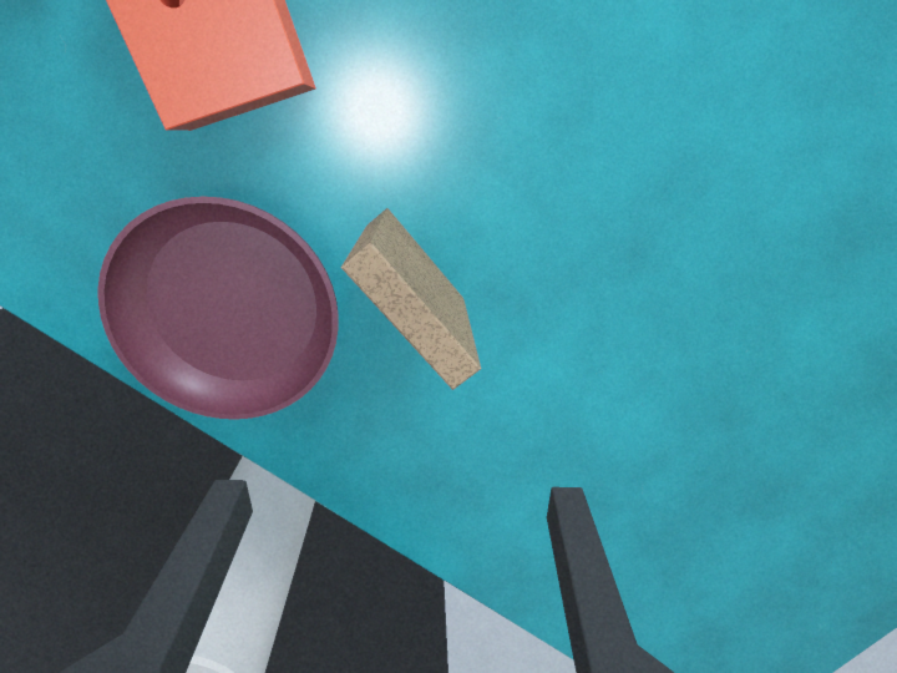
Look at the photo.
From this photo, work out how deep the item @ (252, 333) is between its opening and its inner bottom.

1.8 cm

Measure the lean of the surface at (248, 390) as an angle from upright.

43 deg

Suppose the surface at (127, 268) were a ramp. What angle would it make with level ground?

55 deg

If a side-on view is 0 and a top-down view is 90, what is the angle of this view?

69 deg

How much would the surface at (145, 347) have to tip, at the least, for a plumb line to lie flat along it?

37 deg

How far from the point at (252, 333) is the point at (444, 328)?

13.5 cm

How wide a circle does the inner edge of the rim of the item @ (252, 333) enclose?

10.7 cm

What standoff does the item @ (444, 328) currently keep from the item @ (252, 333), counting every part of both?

2.5 cm

